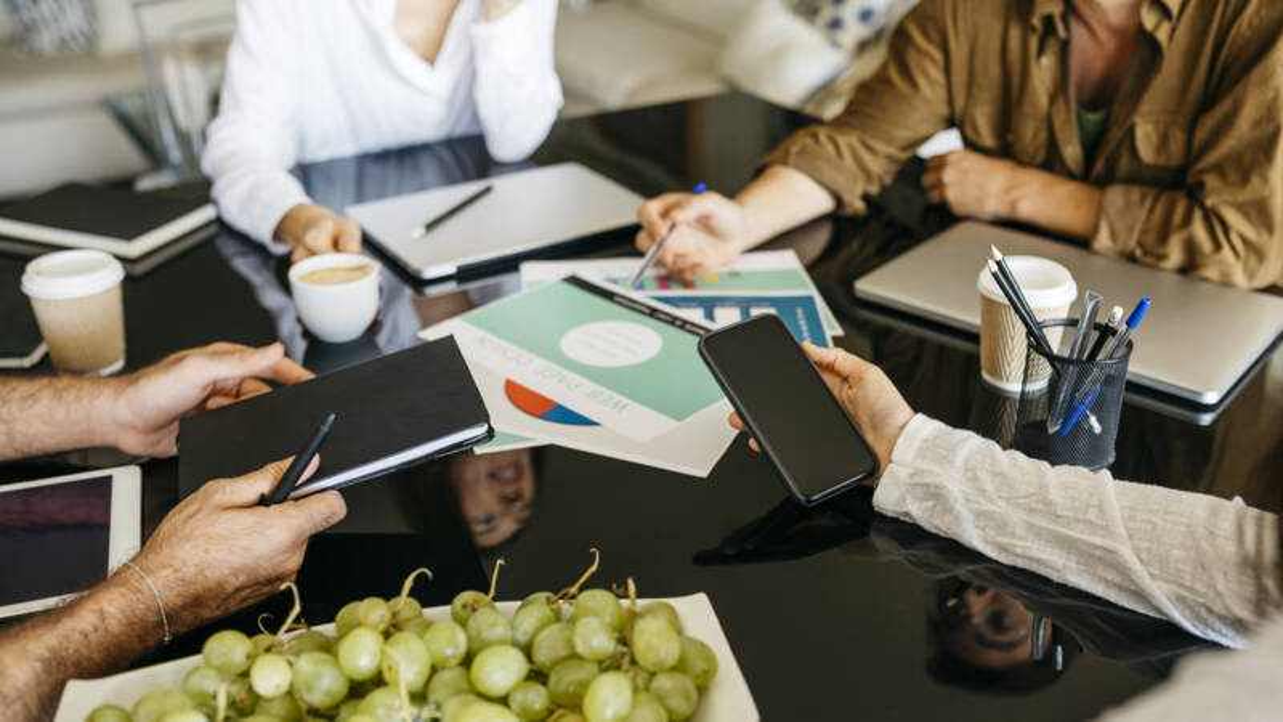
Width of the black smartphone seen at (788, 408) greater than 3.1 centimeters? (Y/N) Y
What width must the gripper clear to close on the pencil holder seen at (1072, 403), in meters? 0.072 meters
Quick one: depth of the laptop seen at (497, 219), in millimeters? 1469 millimeters
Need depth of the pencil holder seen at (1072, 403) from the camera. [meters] 1.026 meters
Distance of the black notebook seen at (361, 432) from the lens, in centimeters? 103.1 centimeters
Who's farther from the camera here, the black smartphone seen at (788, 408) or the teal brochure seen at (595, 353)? the teal brochure
